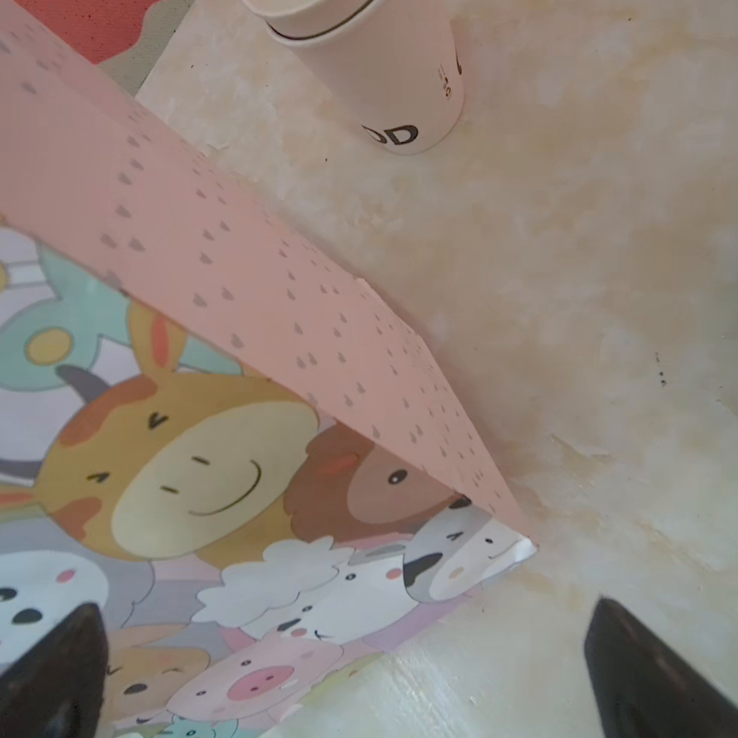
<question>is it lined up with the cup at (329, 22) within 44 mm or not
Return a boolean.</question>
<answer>false</answer>
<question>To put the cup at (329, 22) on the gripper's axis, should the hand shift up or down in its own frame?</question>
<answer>up</answer>
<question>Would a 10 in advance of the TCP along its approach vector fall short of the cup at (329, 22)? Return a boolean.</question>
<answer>false</answer>
